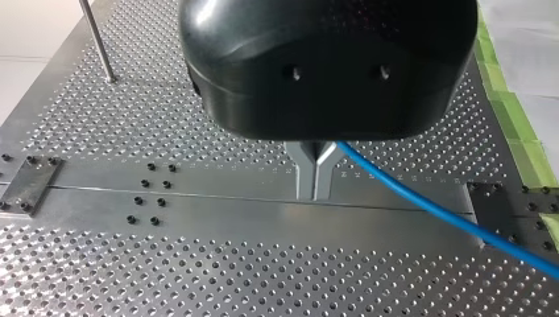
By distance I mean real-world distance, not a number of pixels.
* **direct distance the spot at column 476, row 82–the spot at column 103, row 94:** 26 inches
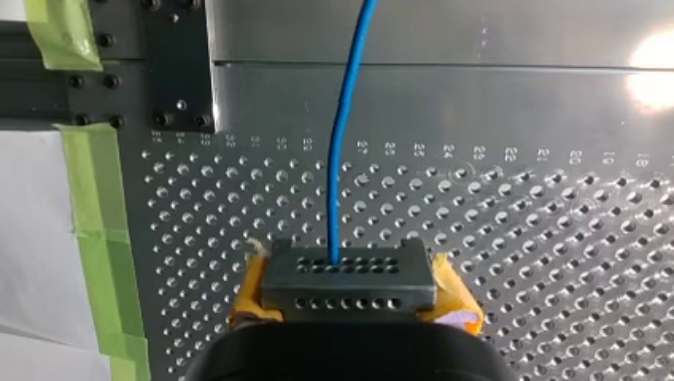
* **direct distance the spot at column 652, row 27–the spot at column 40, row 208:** 18 inches
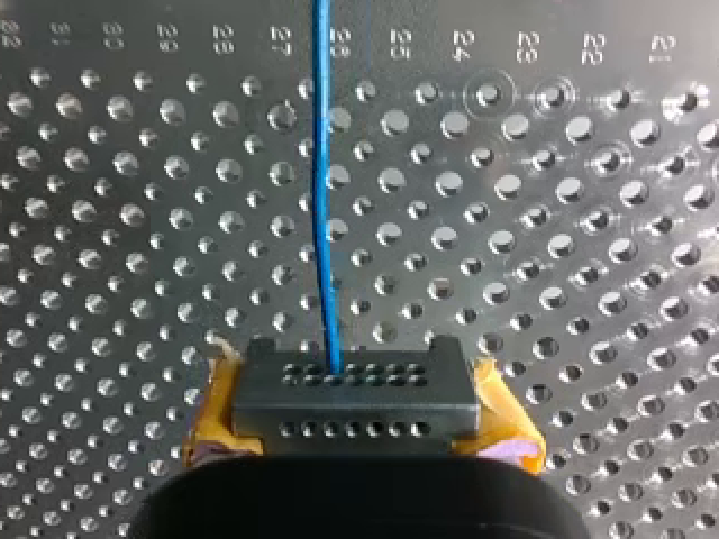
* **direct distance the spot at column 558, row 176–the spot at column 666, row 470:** 5 inches
